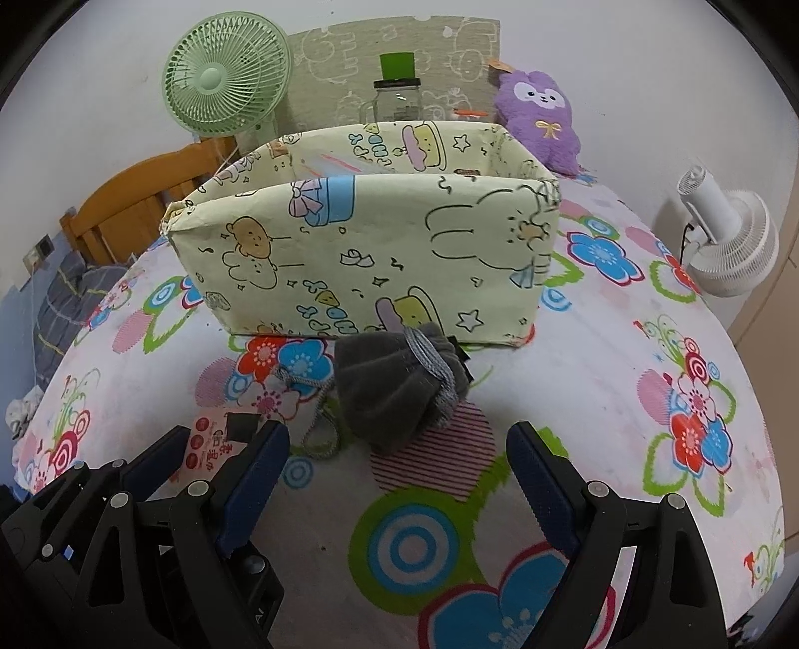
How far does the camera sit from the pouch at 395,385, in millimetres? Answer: 122 millimetres
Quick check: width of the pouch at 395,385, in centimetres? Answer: 5.6 centimetres
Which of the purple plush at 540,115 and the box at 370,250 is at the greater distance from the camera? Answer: the purple plush
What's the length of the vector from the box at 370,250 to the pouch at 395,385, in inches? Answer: 2.3 inches
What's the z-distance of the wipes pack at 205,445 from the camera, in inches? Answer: 5.0 inches
